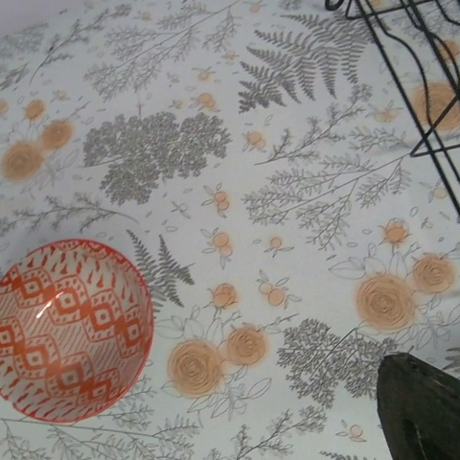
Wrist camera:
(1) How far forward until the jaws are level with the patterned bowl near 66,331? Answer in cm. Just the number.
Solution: 18.1
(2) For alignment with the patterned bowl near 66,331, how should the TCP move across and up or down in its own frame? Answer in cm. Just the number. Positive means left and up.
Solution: [+8.6, -13.3]
